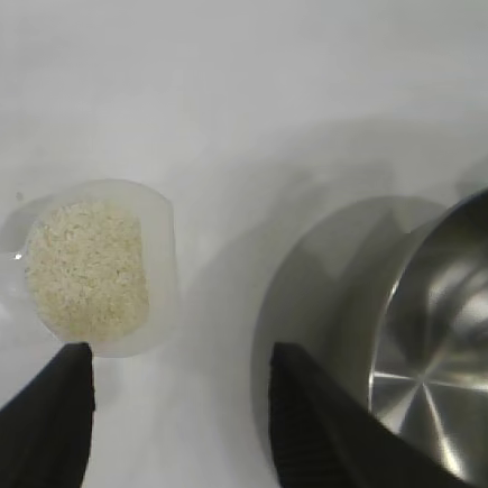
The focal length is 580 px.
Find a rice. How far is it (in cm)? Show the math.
Pixel: (83, 257)
Opposite edges: (78, 203), (93, 343)
Size in pixels = √((93 − 78)² + (343 − 203)²) = 141 px
Actual size ≈ 6.0 cm
Depth = focal length × actual size / size in pixels = 580 × 6.0 / 141 = 24.7 cm
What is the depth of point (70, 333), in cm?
22.8
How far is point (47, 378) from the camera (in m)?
0.102
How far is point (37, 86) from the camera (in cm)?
29.6
